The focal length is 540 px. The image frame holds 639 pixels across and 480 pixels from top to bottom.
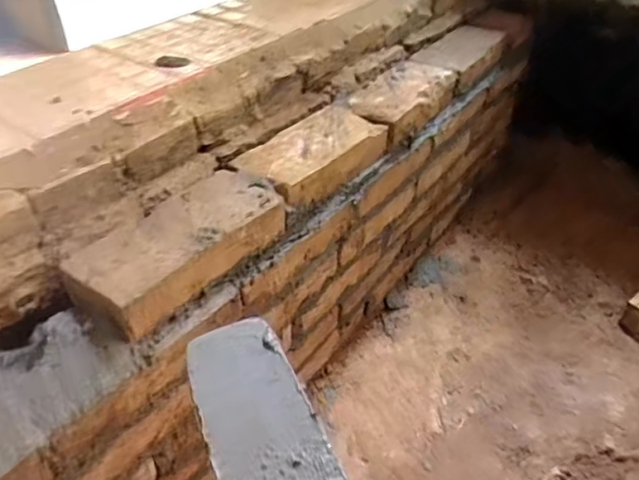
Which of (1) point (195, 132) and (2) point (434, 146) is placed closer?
(1) point (195, 132)

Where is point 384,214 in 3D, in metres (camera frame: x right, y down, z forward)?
(0.111, -0.043, 0.915)

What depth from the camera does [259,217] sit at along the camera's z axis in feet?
2.05

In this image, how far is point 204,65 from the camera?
29.06 inches

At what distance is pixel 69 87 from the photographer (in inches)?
26.54

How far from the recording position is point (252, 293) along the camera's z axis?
0.65m

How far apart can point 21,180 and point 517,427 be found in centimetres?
80.0

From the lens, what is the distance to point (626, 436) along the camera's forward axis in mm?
875

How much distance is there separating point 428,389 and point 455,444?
0.342 feet

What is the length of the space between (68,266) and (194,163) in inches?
8.37

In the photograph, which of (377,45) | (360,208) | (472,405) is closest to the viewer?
(360,208)

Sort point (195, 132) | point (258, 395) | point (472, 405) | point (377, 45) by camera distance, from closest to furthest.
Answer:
point (258, 395) < point (195, 132) < point (472, 405) < point (377, 45)

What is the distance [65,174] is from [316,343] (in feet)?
1.57

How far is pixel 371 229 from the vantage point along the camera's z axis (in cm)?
89.2

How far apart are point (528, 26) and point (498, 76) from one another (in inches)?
5.57

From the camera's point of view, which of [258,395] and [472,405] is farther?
[472,405]

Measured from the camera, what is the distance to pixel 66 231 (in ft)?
1.88

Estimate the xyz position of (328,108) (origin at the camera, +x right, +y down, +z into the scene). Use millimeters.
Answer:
(14, -208, 851)

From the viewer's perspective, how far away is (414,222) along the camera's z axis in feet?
3.45

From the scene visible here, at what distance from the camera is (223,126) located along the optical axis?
28.14 inches

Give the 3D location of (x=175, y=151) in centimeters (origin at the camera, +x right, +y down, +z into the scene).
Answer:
(-17.8, -11.0, 66.6)

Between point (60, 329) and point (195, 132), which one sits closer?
point (60, 329)

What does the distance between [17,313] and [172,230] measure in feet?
0.56
